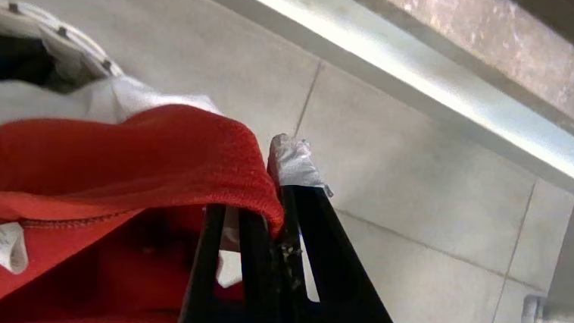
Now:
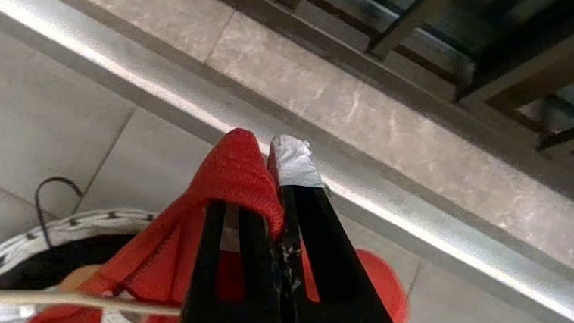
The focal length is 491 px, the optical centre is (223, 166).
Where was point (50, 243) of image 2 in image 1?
out of view
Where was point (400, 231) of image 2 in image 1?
[300, 28]
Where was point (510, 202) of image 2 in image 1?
out of view
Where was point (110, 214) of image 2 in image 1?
out of view
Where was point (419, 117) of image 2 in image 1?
out of view
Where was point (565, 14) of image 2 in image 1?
out of view
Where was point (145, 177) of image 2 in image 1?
out of view
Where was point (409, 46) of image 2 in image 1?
out of view
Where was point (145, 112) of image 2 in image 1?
out of view
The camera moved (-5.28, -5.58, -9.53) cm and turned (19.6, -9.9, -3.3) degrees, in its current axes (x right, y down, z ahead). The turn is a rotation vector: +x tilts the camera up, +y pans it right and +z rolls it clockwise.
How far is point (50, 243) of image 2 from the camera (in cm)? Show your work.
In image 1: out of view, so can't triangulate
Depth: about 48.5 cm
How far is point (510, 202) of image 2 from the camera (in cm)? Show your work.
In image 1: out of view, so can't triangulate
Depth: about 67.9 cm
